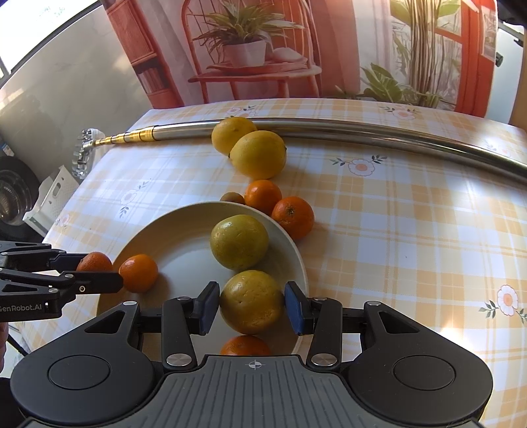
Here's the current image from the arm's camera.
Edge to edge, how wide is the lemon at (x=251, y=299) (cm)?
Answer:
I'd estimate 3.7 centimeters.
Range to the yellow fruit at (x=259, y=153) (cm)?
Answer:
24.6 centimeters from the camera.
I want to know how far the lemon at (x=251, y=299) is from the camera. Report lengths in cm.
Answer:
Its depth is about 13.2 centimeters.
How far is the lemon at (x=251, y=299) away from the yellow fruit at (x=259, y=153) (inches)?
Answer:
Around 6.4 inches.
